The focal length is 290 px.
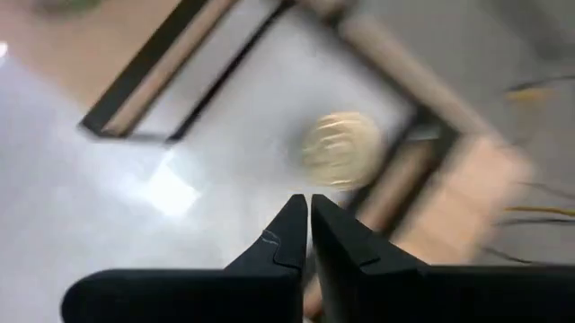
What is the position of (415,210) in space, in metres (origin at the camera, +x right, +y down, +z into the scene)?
(0.162, 0.062, 0.372)

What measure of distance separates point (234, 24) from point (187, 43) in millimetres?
59

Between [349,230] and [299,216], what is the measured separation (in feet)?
0.050

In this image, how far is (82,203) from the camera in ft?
1.046

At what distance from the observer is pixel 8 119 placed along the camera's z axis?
1.003ft

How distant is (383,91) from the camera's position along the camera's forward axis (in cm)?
36.9

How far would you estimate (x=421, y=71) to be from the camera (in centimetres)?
37.3

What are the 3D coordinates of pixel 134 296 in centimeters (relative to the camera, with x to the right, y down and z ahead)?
(-1.8, 1.6, 3.4)

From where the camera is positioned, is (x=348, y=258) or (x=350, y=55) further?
(x=350, y=55)

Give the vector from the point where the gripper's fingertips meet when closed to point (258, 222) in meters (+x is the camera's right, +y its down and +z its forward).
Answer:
(-0.047, 0.055, 0.241)

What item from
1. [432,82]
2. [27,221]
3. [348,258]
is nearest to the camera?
[348,258]

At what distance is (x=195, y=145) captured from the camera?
0.336 meters

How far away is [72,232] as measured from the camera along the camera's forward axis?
1.043 feet

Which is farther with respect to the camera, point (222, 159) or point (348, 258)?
point (222, 159)

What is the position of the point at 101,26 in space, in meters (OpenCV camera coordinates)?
(-0.207, -0.149, 0.317)

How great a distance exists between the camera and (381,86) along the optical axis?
36.9cm

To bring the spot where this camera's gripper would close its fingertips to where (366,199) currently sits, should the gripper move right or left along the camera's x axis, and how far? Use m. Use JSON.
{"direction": "right", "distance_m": 0.086}

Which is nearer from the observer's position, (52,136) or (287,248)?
(287,248)

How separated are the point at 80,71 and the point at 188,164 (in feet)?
0.503

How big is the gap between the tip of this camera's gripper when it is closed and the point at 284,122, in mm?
251

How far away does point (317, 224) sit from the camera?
8.9 cm

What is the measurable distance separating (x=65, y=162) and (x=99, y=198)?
0.173 ft

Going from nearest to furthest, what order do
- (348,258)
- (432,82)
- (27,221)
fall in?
(348,258) → (27,221) → (432,82)

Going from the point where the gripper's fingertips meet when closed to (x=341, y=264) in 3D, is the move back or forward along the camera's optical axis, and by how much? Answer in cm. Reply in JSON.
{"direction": "back", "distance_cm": 4.2}

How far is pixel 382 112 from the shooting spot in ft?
1.212

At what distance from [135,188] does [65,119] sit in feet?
0.344
